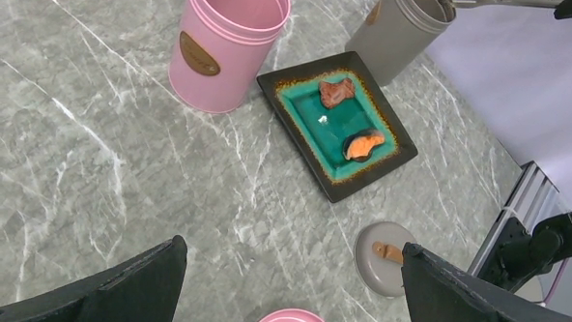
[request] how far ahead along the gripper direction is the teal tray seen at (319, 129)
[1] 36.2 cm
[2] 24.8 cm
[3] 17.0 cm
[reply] [1] 36.2 cm
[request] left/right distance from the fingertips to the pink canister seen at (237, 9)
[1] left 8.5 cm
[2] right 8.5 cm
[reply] [1] left 8.5 cm
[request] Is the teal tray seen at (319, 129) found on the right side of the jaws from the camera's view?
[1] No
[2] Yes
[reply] [2] Yes
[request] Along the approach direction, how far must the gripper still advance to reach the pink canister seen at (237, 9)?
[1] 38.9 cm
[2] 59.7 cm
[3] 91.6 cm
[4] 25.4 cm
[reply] [1] 38.9 cm
